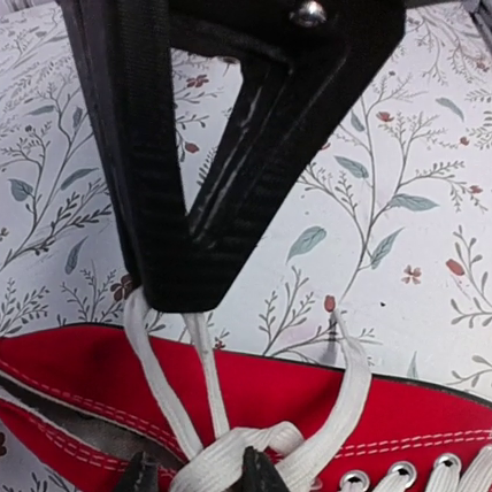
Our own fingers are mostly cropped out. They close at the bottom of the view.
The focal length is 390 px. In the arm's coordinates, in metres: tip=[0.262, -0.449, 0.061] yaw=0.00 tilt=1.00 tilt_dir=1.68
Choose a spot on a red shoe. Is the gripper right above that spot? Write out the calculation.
Red shoe: pixel (464, 471)
Spot straight below the gripper: (201, 469)
Error right in the picture ≈ 0.081 m
Error up in the picture ≈ -0.010 m
Picture right, in the arm's axes = (cos(yaw), sin(yaw)) = (cos(0.00), sin(0.00)) = (1.000, 0.000)
Picture up, in the arm's axes = (-sin(yaw), cos(yaw)) = (0.000, 1.000)
Move = error right × picture right + error up × picture up = 0.081 × (1.000, 0.000) + (-0.010) × (0.000, 1.000) = (0.081, -0.010) m
Goal = tip + move = (0.262, -0.449) + (0.081, -0.010) = (0.343, -0.459) m
Distance to move = √(0.081² + (-0.010)²) = 0.082 m
Lined up (within 0.02 m)? 0.082 ≥ 0.02, so no
